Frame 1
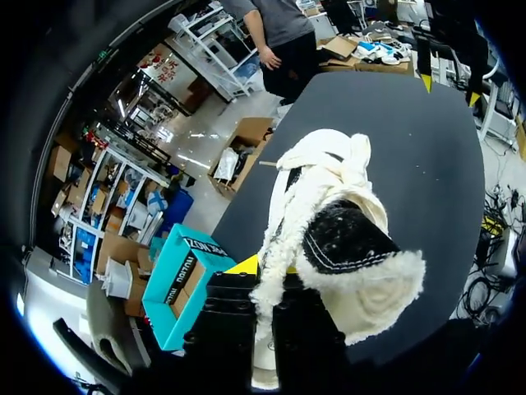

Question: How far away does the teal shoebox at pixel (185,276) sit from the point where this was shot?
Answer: Approx. 50 centimetres

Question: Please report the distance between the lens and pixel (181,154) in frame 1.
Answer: Approx. 314 centimetres

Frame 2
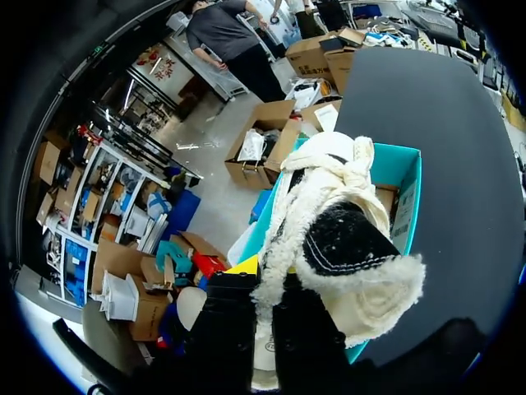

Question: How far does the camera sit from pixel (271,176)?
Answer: Approx. 117 centimetres

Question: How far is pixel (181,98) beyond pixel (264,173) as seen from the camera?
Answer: Approx. 144 centimetres

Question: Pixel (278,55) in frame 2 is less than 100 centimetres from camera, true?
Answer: Nope

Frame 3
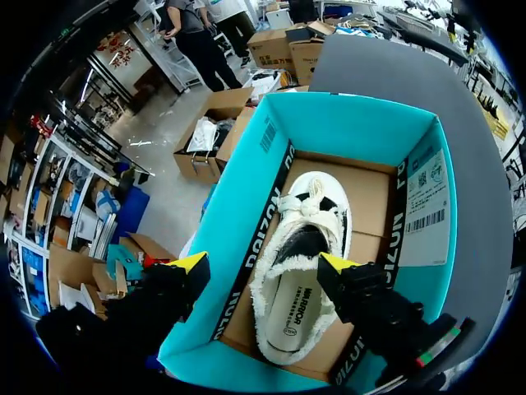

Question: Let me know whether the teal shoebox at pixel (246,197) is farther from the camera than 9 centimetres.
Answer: Yep

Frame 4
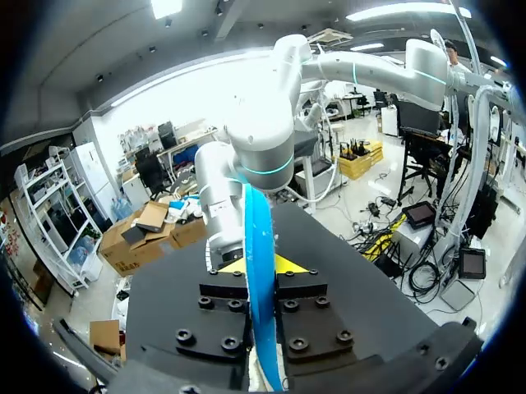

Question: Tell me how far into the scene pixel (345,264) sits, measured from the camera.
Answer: Approx. 35 centimetres

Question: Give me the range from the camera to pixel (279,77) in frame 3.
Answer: Approx. 134 centimetres

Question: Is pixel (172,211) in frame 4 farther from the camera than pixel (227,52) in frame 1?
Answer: Nope

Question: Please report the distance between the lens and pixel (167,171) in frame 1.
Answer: Approx. 259 centimetres

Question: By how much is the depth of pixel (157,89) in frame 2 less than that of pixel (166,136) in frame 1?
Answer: 124 centimetres

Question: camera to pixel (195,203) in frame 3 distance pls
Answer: Approx. 133 centimetres

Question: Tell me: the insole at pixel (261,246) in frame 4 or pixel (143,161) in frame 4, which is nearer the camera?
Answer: The insole at pixel (261,246) in frame 4

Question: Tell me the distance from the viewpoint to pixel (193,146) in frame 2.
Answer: Approx. 274 centimetres

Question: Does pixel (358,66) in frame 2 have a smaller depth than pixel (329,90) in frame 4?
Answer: Yep

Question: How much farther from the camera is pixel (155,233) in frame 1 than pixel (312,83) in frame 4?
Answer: 84 centimetres

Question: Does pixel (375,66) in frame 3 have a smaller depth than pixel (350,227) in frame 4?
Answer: Yep

